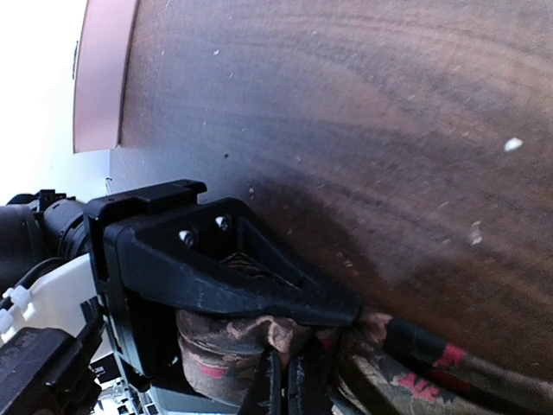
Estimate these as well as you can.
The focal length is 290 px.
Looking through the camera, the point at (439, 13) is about six centimetres away.
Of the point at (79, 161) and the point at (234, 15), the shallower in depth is the point at (234, 15).
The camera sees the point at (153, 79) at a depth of twenty-six centimetres.
